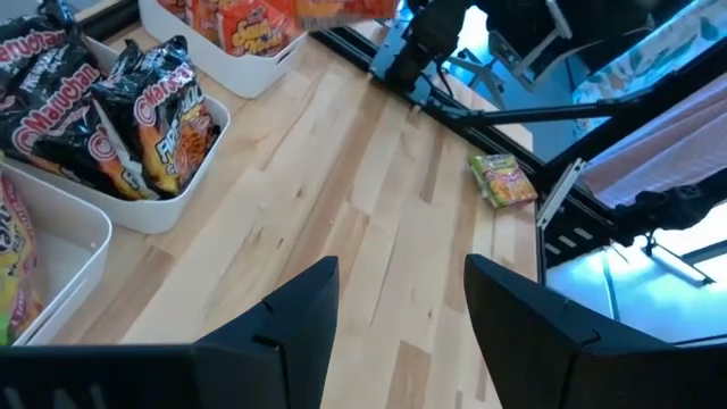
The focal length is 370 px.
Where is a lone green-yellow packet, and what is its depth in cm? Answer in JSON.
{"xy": [503, 180], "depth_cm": 67.3}
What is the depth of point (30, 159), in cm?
27.9
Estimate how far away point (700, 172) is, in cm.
237.5
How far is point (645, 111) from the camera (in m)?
0.621
